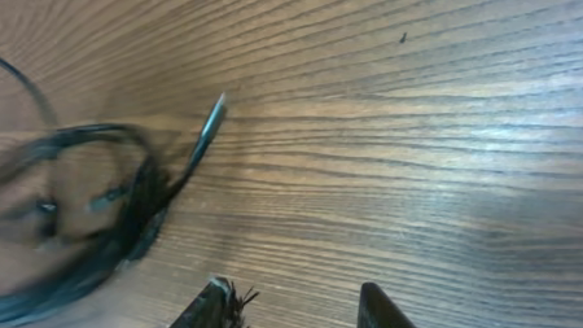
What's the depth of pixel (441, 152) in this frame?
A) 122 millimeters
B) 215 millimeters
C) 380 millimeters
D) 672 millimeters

B

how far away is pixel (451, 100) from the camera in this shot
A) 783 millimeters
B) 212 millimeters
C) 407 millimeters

B

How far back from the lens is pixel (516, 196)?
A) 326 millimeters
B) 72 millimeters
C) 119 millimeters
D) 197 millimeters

D

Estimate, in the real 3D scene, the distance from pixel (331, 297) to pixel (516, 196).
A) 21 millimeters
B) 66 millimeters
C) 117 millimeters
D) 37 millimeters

C

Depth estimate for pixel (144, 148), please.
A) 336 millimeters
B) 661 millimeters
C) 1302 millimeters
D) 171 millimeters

A

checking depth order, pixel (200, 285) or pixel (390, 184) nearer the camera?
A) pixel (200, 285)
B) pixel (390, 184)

B

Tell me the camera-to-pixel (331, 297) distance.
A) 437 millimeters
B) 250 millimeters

B

